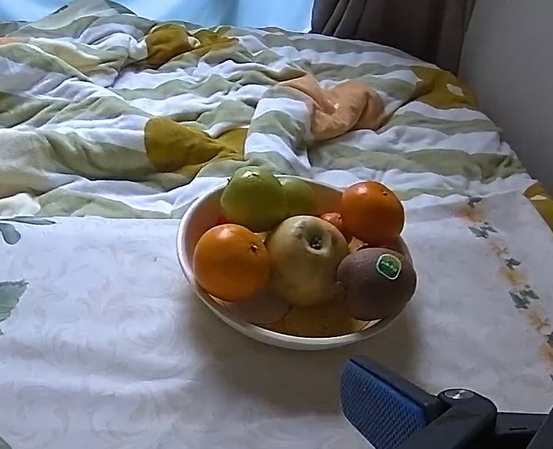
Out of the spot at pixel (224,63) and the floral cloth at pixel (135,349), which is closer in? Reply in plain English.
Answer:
The floral cloth at pixel (135,349) is in front.
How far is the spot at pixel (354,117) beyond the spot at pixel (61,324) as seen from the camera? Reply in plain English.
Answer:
Around 66.9 cm, I think.
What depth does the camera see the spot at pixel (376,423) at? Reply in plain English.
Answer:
12.4 cm.
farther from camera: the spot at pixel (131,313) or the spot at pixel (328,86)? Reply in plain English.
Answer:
The spot at pixel (328,86) sits farther back.
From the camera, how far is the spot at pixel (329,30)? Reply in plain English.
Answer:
Roughly 153.6 cm from the viewpoint.
